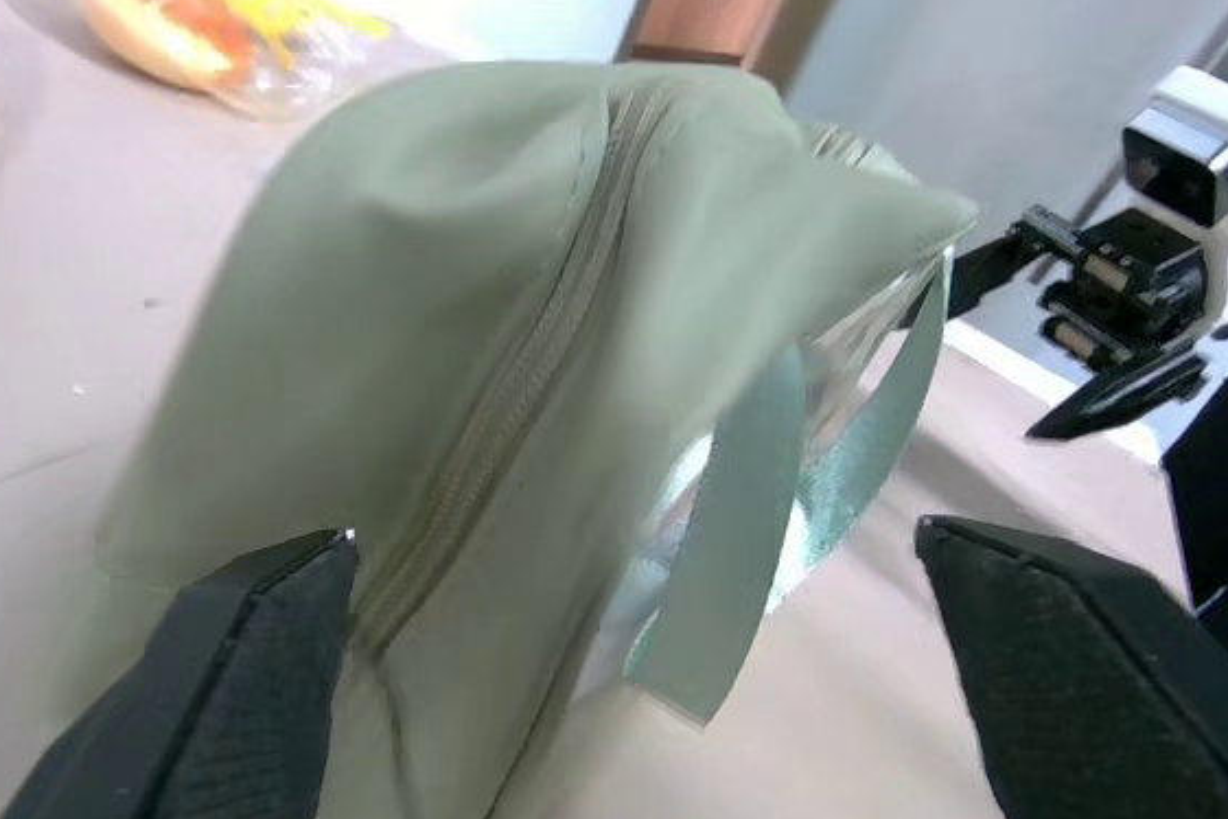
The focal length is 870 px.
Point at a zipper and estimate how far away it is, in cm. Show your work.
Position in the image: (493, 430)
Edge pixels: (372, 655), (667, 90)
Span in the image = √((667 - 372)² + (655 - 90)²) = 637 px
Physical span ≈ 9.4 cm
Depth = focal length × physical span / span in the image = 870 × 9.4 / 637 = 12.8 cm
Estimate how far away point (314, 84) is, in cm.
47.9
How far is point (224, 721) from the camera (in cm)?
6.6
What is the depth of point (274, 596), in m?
0.078
